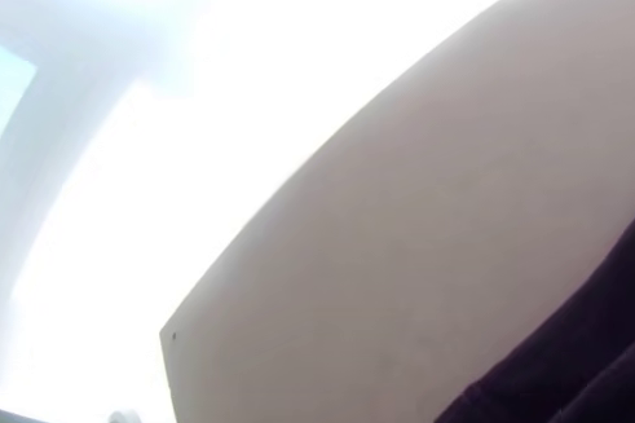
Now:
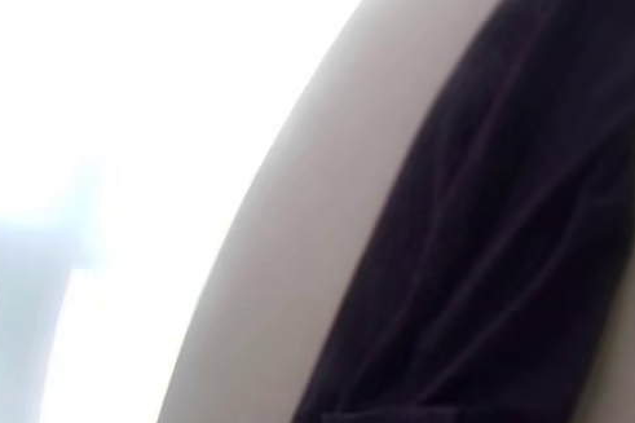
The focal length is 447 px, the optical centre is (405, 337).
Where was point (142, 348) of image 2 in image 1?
[180, 209]
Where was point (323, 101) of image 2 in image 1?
out of view
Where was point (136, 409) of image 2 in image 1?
[145, 281]
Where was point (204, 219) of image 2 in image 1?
[321, 77]
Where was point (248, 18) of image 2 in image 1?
out of view
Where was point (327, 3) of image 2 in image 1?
out of view
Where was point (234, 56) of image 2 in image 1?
out of view
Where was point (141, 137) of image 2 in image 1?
out of view
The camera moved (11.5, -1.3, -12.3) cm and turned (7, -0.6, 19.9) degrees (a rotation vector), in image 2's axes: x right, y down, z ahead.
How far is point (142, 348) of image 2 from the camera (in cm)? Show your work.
Match in image 1: (180, 209)
Lens distortion: too large to triangulate
Depth ~ 58.3 cm
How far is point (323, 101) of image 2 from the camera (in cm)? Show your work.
Match in image 1: out of view, so can't triangulate
Depth ~ 40.8 cm
